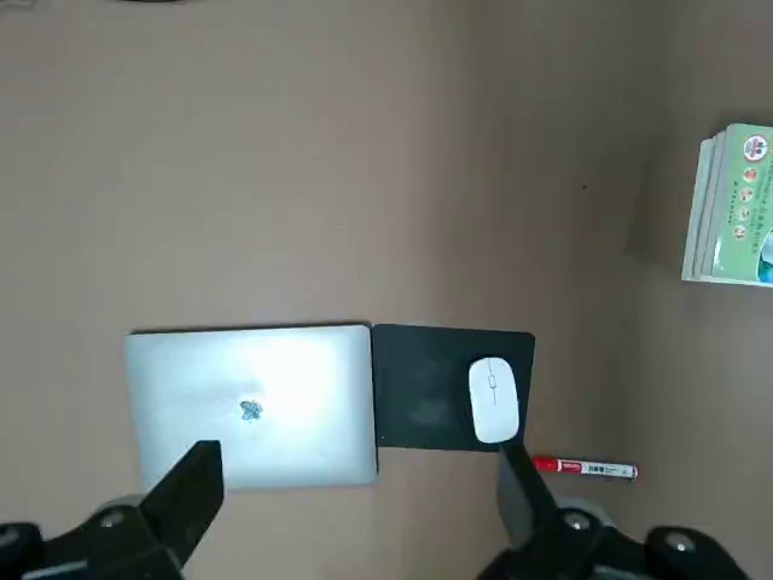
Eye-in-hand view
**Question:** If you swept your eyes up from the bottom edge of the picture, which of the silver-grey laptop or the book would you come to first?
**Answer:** The silver-grey laptop

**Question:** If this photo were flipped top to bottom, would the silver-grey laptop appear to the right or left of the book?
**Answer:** Left

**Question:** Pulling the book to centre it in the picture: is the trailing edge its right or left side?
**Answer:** Right

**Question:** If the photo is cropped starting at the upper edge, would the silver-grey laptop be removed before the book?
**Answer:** No

